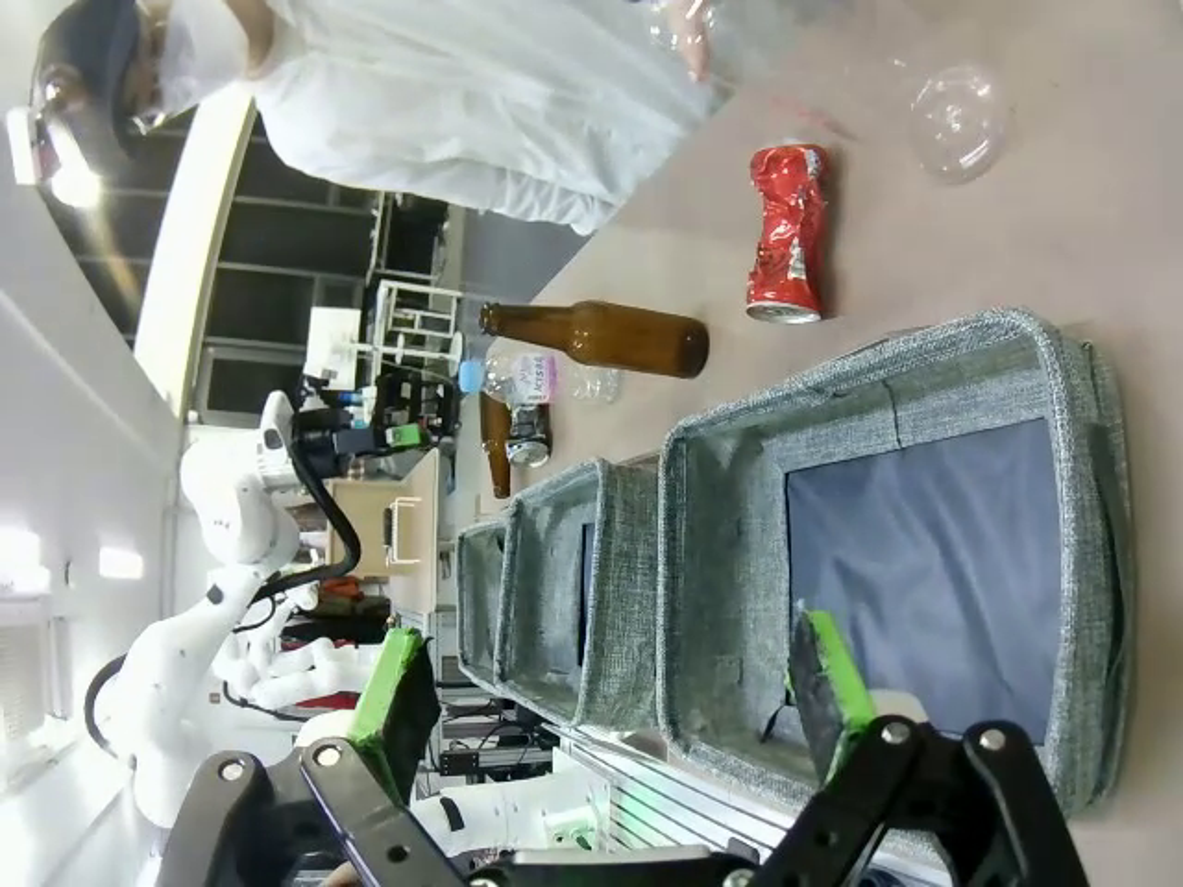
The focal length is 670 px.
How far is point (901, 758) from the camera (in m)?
0.088
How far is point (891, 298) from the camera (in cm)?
37.5
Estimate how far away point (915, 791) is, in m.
0.088
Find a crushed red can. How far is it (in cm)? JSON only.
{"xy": [786, 170], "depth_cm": 41.4}
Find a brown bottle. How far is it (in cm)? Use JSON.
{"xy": [601, 333], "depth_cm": 51.9}
